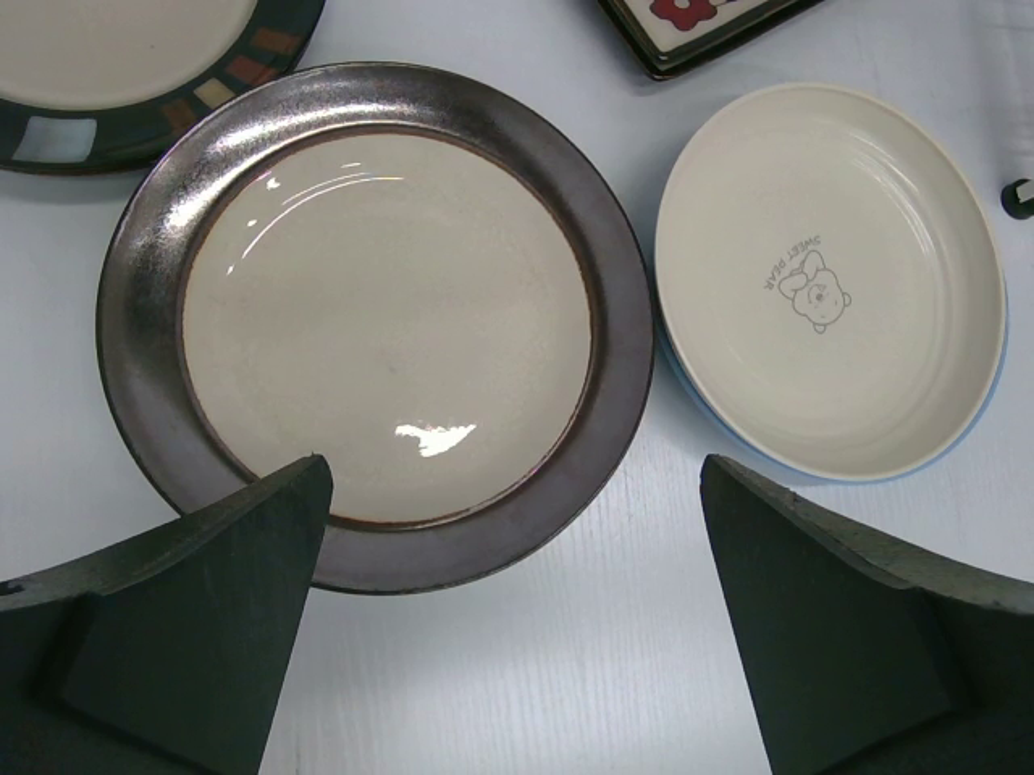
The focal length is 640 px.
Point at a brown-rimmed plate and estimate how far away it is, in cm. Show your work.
Pixel: (317, 356)
Endpoints: (136, 194), (623, 452)
Apparent size = √((623 − 136)² + (452 − 194)²) = 551 px
True size ≈ 22.2 cm
Depth = focal length × true size ÷ apparent size = 640 × 22.2 ÷ 551 = 25.8 cm
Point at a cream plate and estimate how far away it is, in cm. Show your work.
Pixel: (831, 283)
Endpoints: (770, 89), (889, 476)
Apparent size = √((889 − 770)² + (476 − 89)²) = 405 px
True size ≈ 19.7 cm
Depth = focal length × true size ÷ apparent size = 640 × 19.7 ÷ 405 = 31.1 cm
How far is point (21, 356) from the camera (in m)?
0.269
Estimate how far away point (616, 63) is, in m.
0.341
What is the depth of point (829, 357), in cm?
33.4
